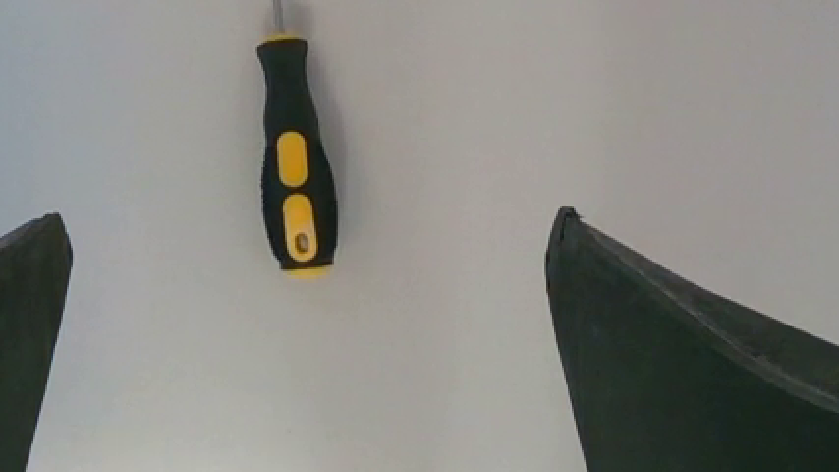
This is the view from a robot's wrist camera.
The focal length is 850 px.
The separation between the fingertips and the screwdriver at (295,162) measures 5.5 in.
